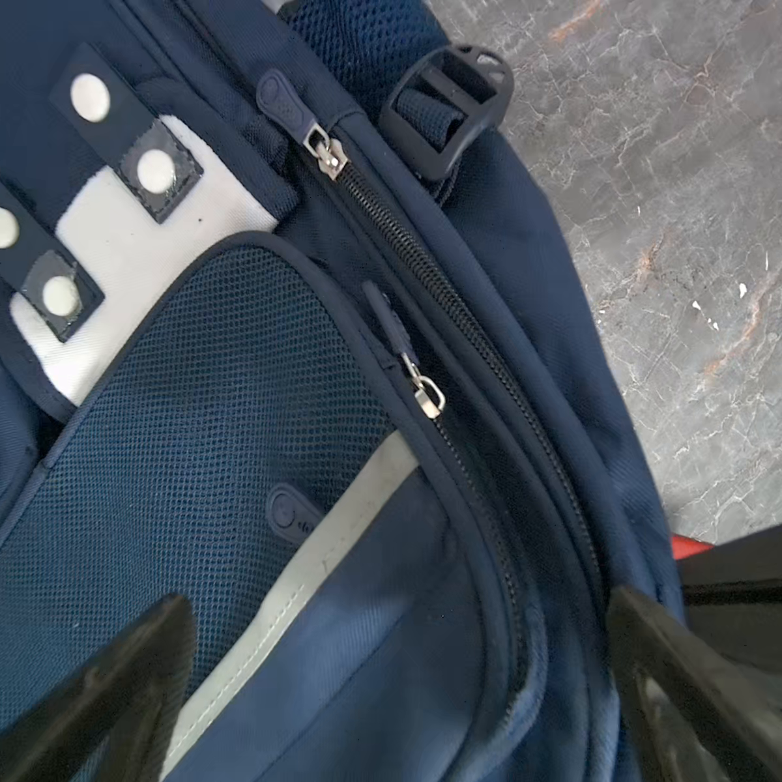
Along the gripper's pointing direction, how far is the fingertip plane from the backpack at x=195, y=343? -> 7.4 centimeters.
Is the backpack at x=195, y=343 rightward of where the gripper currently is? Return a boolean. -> False
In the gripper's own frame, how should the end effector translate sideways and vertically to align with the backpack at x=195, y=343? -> Left 6.9 centimeters, then up 3.1 centimeters.
